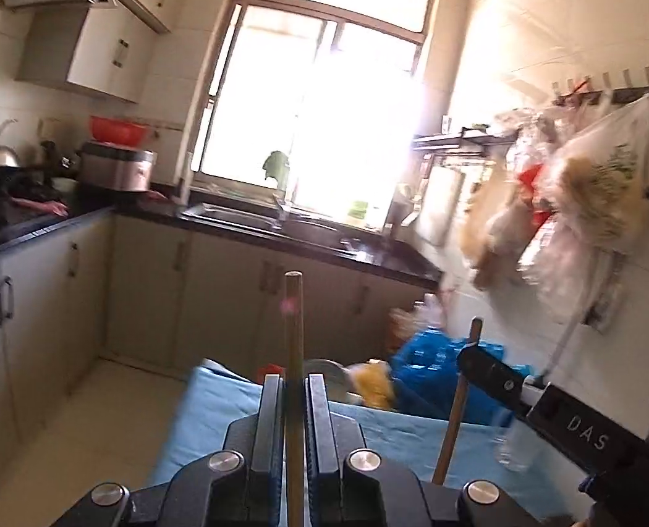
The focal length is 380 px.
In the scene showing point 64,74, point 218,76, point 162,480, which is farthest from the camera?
point 218,76

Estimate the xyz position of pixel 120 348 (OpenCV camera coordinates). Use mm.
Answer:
(-982, 401, 1610)

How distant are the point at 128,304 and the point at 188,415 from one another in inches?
48.86

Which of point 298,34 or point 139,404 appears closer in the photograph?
point 139,404

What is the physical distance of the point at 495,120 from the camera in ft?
3.710

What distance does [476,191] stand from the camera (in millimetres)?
1365

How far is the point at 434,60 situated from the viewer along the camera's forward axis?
1889 mm

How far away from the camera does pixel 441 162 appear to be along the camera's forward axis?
182.2cm

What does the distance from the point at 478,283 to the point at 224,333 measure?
1.071 m

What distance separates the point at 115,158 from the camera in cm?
134.0

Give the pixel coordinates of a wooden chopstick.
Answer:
[293, 345]

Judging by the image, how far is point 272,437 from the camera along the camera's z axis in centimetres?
8.7

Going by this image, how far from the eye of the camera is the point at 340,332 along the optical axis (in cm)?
164.4

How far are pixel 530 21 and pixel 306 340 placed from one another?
168.4 cm

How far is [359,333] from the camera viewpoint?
1.651 metres

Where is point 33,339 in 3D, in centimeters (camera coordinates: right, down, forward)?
(-92.9, 23.1, 93.5)

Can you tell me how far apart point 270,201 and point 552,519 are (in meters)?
1.949

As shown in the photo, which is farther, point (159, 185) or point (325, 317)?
point (159, 185)
